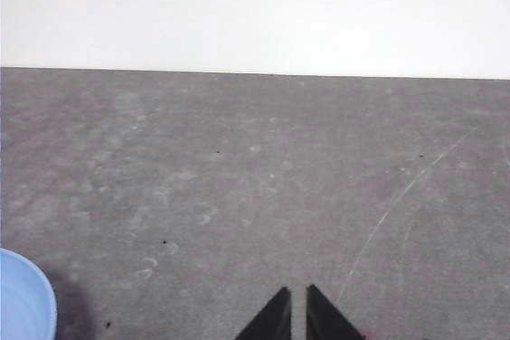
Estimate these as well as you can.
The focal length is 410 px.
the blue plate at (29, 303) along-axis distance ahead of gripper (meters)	0.107
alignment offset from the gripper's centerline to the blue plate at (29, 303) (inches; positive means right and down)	-6.4, 3.0
